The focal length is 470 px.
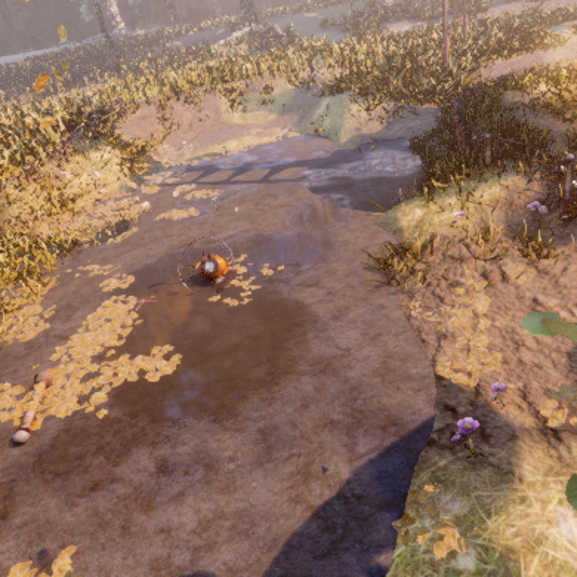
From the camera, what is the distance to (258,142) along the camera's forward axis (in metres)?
17.5

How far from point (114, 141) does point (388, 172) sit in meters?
9.41

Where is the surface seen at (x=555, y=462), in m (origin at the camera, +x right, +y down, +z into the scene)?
(2.35, 1.50, 4.33)

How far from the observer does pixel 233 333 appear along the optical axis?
710 centimetres

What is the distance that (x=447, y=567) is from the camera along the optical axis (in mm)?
3807

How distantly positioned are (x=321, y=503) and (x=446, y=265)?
13.9ft

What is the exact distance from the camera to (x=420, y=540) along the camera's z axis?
4027 mm

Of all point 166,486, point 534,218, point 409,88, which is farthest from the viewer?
point 409,88

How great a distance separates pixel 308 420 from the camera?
543 cm

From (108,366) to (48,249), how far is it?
553 centimetres

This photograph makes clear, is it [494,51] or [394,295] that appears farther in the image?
[494,51]

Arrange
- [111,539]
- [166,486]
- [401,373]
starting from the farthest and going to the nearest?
1. [401,373]
2. [166,486]
3. [111,539]

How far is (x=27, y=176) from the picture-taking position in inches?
528

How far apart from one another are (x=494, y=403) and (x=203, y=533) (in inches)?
122

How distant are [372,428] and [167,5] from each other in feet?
206

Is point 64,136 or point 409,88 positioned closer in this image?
point 64,136

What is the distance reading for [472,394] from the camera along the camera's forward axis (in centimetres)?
523

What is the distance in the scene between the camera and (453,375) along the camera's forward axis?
5513mm

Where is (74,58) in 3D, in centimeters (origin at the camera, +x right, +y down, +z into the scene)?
(-2173, -2348, 4606)

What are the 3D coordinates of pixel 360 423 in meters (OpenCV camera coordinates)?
(0.77, 1.40, 5.26)

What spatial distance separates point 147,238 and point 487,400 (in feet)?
27.1

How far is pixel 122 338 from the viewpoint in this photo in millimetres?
7522
